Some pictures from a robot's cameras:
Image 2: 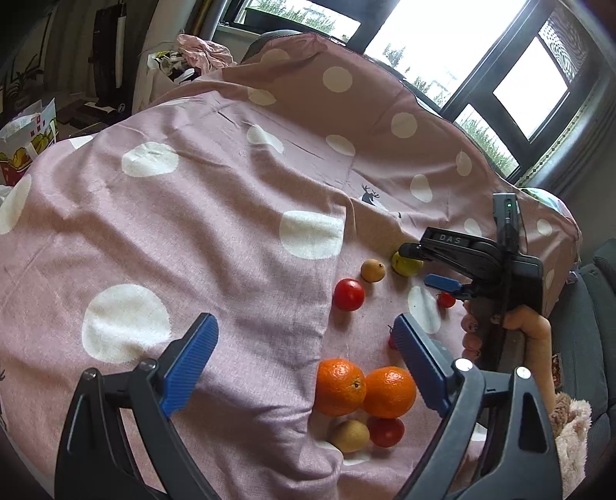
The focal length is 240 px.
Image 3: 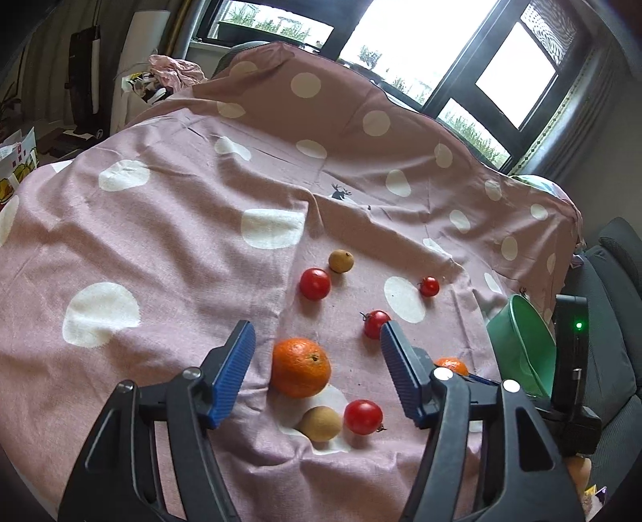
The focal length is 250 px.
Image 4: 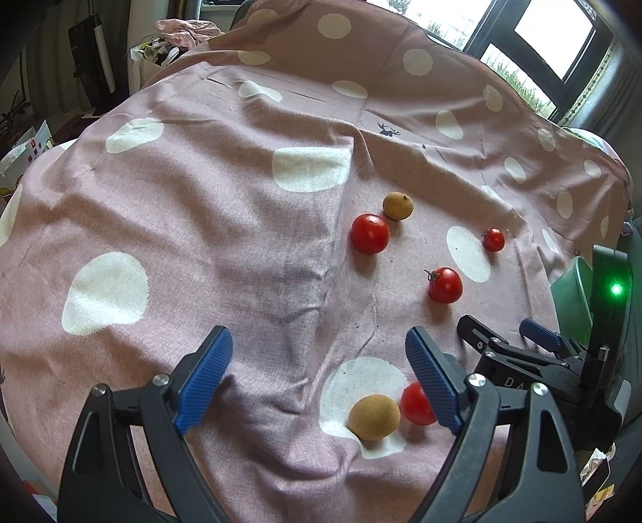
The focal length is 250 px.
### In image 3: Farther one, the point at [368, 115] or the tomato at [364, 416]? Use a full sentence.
Depth comparison of the point at [368, 115] and the tomato at [364, 416]: the farther is the point at [368, 115].

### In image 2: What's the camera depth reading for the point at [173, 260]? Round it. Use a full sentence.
The point at [173, 260] has a depth from the camera of 16 cm.

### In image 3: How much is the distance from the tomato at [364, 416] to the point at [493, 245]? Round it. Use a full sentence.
The tomato at [364, 416] and the point at [493, 245] are 62 cm apart.

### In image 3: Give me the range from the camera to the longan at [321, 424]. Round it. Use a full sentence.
The longan at [321, 424] sits 13 cm from the camera.

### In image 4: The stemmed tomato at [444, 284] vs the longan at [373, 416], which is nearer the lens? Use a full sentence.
Between the longan at [373, 416] and the stemmed tomato at [444, 284], the nearer to the camera turns out to be the longan.

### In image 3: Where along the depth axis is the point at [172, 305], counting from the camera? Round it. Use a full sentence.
The camera is separated from the point at [172, 305] by 16 cm.

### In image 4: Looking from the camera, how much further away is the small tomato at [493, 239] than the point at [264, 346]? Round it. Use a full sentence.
Relative to the camera, the small tomato at [493, 239] is deeper than the point at [264, 346] by 12 cm.

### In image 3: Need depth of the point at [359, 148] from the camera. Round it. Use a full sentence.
The point at [359, 148] lies at roughly 51 cm from the camera.

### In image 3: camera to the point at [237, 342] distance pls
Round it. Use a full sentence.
The point at [237, 342] appears at a camera distance of 10 cm.

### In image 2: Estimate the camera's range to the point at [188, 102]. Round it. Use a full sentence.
The camera's distance to the point at [188, 102] comes out to 29 cm.

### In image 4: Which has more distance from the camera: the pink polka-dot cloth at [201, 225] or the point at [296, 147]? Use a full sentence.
For the point at [296, 147] versus the pink polka-dot cloth at [201, 225], the deeper object is the point at [296, 147].

